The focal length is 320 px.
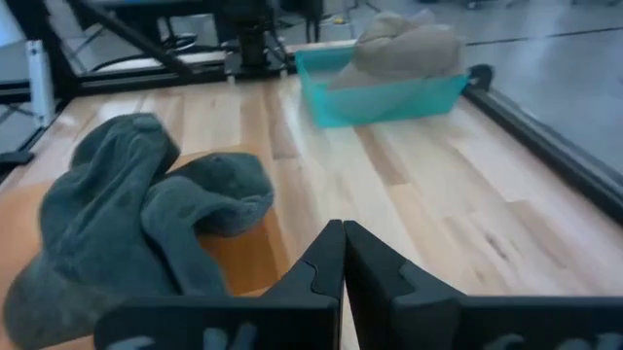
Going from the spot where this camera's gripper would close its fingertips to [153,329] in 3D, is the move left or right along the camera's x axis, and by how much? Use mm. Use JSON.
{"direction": "left", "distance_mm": 29}

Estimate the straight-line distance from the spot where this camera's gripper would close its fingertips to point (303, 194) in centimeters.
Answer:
28.1

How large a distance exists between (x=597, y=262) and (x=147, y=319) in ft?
1.344

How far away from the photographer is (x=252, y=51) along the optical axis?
0.629 m

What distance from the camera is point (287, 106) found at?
0.560 metres

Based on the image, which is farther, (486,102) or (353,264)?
(486,102)

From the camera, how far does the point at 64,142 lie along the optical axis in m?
0.489

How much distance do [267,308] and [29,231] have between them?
0.413 meters

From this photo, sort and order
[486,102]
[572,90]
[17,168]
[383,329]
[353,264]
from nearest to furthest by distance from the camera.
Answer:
[383,329]
[353,264]
[17,168]
[486,102]
[572,90]

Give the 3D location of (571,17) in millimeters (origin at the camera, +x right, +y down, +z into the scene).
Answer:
(3188, -1973, 3832)

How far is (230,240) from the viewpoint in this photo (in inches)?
13.23

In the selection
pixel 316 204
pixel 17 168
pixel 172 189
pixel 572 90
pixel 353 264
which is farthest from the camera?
pixel 572 90

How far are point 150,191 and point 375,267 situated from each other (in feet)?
0.543

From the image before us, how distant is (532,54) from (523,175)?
339.2 cm

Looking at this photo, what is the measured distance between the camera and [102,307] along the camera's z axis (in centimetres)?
22.5

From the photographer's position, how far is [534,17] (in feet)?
12.719

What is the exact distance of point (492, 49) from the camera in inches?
123.47

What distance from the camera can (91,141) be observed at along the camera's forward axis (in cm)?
24.6

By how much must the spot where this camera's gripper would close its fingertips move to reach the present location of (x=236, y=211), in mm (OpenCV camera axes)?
(-57, 2, 84)

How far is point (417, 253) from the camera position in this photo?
32.1 cm

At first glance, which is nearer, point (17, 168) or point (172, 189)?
point (172, 189)

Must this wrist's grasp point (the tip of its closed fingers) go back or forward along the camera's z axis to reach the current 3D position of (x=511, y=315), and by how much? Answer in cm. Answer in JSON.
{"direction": "back", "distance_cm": 7.4}

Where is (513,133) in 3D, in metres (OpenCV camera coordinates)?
(0.304, -0.066, 0.471)

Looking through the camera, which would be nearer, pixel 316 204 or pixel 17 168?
pixel 316 204

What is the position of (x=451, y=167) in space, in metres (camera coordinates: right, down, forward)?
(0.186, -0.013, 0.421)

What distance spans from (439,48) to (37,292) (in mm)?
534

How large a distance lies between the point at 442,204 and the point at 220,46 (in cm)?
62.5
